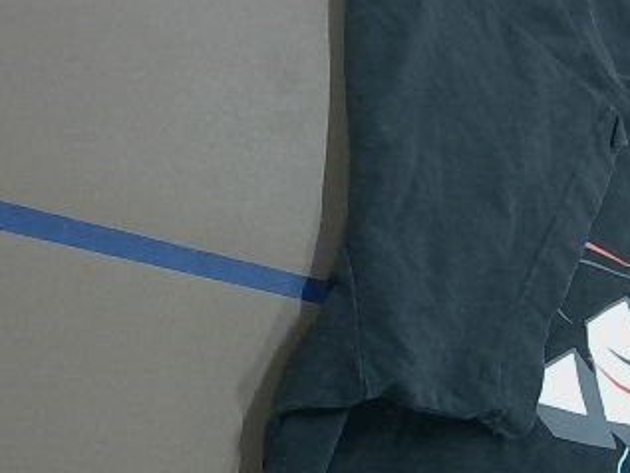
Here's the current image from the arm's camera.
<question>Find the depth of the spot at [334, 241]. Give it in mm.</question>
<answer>Approx. 395 mm.</answer>
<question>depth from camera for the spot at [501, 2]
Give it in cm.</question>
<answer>Approx. 47.2 cm.</answer>
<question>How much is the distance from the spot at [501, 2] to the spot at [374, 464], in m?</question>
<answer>Approx. 0.244 m.</answer>
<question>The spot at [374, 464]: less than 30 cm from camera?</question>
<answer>No.</answer>
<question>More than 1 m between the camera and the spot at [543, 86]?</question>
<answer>No.</answer>
